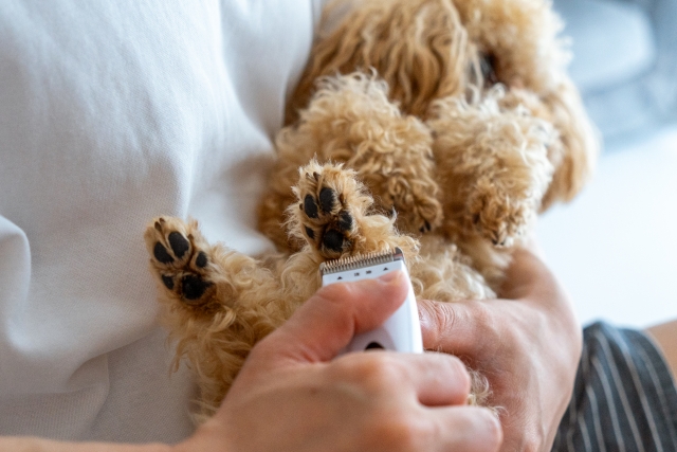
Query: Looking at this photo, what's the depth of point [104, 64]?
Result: 46.6 centimeters
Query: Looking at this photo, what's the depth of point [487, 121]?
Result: 62.5 centimeters
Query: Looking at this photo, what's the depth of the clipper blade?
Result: 43.7 centimeters
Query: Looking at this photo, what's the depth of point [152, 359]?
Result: 50.2 centimeters
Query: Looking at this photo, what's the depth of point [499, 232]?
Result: 58.1 centimeters
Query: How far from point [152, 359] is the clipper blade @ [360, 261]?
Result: 14.2 centimeters
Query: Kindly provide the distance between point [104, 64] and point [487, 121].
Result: 27.4 centimeters
